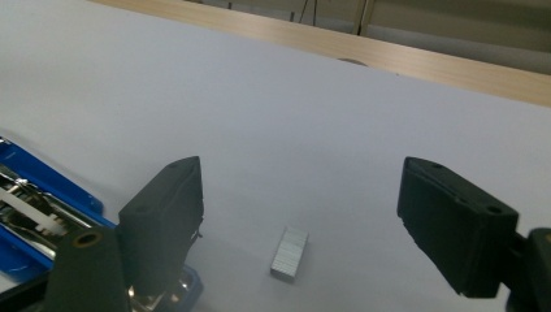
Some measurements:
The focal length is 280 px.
nearer of the point at (511, 167) and the small grey staple block seen at (290, 252) - The small grey staple block seen at (290, 252)
closer one (the point at (17, 39), the point at (441, 46)) - The point at (17, 39)
Euclidean the point at (441, 46)–the small grey staple block seen at (290, 252) - 57 in
